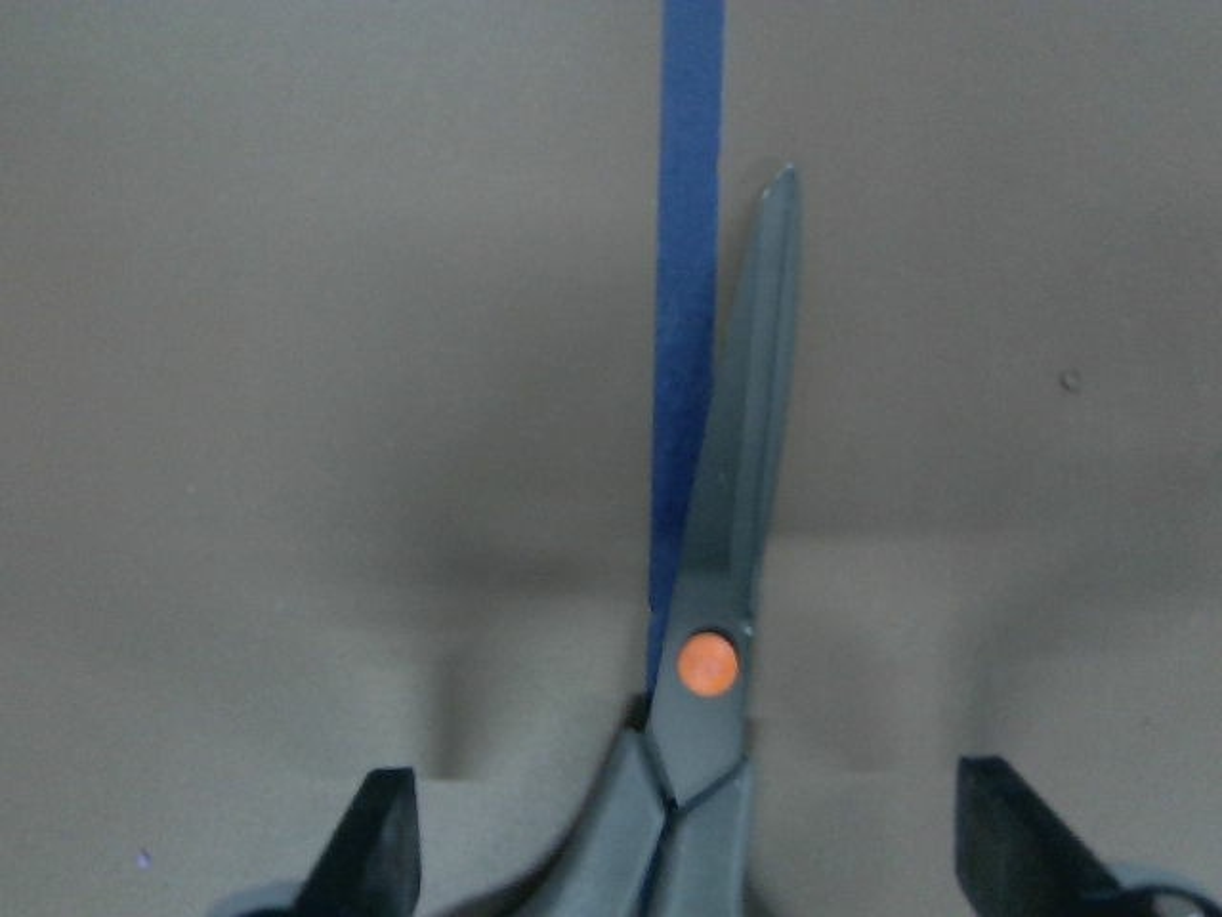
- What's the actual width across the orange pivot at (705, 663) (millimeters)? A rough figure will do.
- Approximately 10 millimeters.
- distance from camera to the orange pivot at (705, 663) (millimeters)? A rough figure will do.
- The camera is 144 millimeters from the orange pivot at (705, 663).
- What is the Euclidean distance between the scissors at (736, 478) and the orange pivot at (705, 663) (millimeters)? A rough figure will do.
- Around 31 millimeters.
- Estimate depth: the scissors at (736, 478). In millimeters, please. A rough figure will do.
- Roughly 145 millimeters from the viewpoint.
